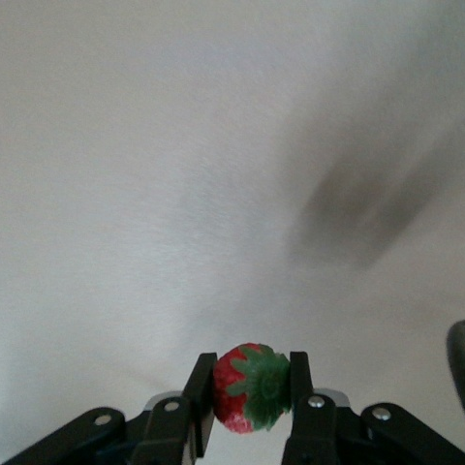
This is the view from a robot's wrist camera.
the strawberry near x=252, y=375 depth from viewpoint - 13 cm
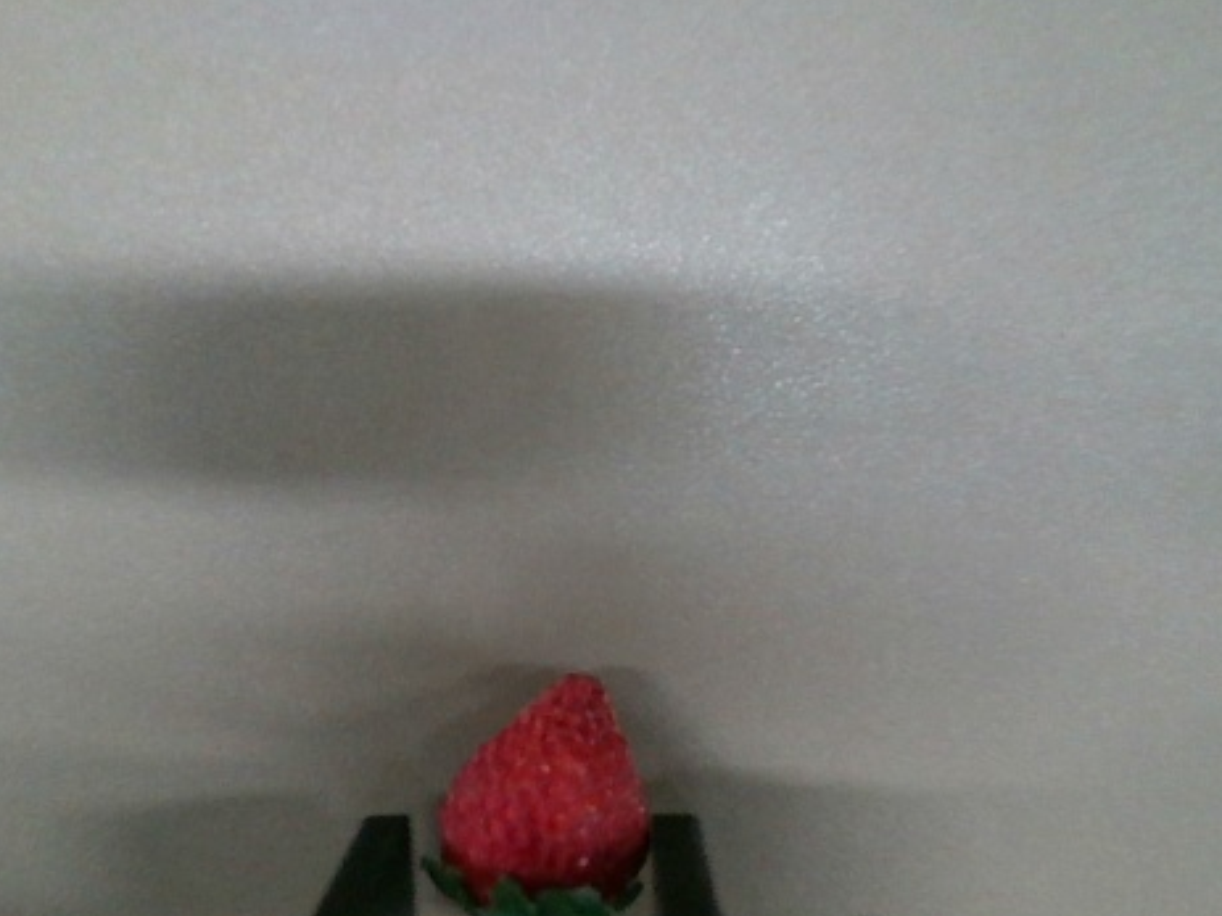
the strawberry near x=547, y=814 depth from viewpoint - 14 cm
